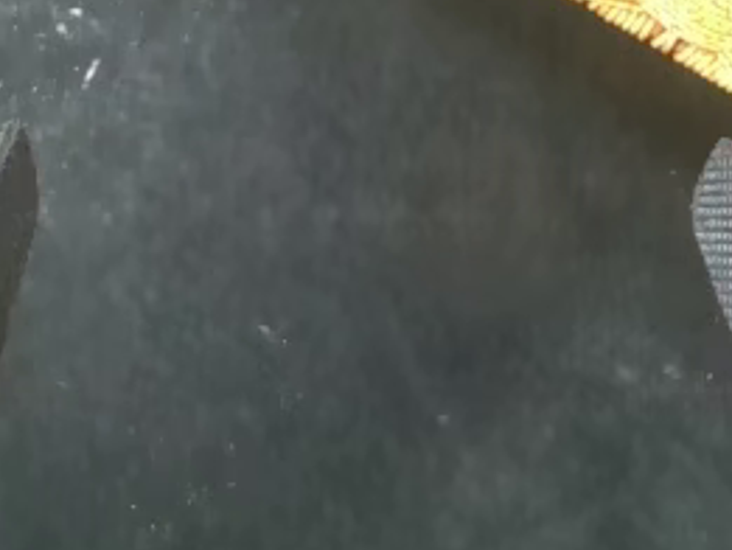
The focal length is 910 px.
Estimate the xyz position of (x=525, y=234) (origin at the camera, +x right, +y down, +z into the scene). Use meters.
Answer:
(0.047, -0.013, 0.276)

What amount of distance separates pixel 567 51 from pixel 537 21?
0.01 meters

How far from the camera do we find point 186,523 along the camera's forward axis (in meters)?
0.28

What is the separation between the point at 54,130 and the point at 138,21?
4.9 centimetres

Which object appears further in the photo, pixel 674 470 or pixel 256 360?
pixel 256 360

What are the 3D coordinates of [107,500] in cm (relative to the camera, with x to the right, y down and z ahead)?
(-8.1, 7.1, 28.6)

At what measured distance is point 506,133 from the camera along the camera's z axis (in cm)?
28.2

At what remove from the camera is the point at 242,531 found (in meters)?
0.28

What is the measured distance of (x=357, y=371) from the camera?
0.28 m

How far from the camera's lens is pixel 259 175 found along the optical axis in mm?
294

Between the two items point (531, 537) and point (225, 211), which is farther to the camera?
point (225, 211)

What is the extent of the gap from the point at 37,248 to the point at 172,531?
0.343 ft

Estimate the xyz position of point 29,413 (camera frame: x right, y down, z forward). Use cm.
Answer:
(-11.1, 4.5, 29.5)

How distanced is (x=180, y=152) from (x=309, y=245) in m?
0.06

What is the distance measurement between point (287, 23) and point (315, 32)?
0.034 ft

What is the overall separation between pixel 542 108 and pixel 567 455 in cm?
10.3

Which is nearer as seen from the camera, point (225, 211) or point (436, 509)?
point (436, 509)

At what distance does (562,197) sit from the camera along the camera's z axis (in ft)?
0.91

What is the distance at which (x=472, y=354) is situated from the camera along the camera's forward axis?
274 millimetres

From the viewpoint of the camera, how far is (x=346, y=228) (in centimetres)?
28.6

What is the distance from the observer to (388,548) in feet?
0.88
